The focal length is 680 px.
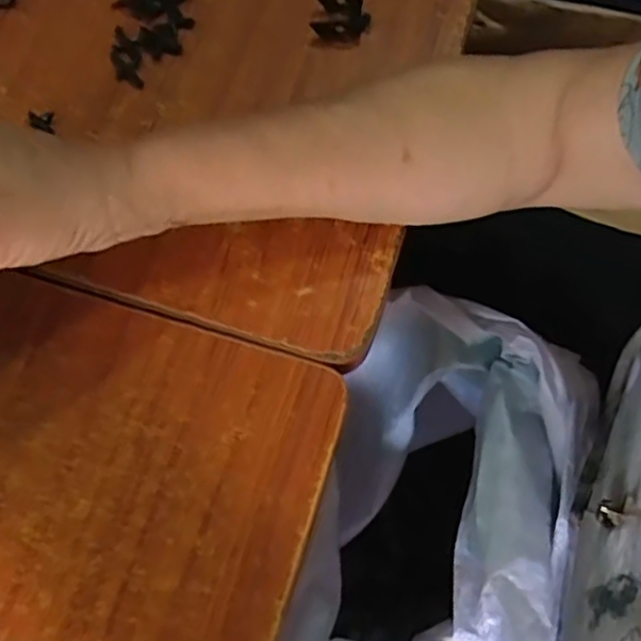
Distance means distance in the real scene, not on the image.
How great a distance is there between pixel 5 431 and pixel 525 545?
28.3 centimetres

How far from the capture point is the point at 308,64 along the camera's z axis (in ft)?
1.310

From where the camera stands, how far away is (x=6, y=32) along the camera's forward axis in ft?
1.350

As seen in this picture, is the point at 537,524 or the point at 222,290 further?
the point at 537,524

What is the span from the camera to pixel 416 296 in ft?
1.464

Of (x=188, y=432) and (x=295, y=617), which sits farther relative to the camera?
(x=295, y=617)

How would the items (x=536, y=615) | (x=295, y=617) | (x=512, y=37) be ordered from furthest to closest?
(x=512, y=37) > (x=295, y=617) > (x=536, y=615)

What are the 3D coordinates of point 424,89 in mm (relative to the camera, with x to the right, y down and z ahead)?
(50, -110, 326)

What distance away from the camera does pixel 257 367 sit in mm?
343

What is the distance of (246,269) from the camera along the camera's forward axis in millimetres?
358

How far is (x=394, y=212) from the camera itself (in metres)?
0.344

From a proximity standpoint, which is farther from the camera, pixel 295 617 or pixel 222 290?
pixel 295 617

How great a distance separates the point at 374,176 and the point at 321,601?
37.3 centimetres

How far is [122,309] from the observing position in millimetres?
353

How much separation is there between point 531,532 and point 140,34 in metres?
0.370

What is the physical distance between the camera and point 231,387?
34.1 centimetres

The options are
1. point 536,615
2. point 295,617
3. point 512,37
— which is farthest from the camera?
point 512,37

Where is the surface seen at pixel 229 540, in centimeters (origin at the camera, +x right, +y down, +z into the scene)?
(-4.2, 10.2, 32.0)

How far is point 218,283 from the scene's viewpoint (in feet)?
1.161

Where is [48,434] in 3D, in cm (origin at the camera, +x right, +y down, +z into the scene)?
(-13.1, 5.5, 33.6)

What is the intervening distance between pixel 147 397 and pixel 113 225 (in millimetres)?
90

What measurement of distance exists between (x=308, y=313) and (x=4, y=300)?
15.5cm

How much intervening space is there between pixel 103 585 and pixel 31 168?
18.5cm
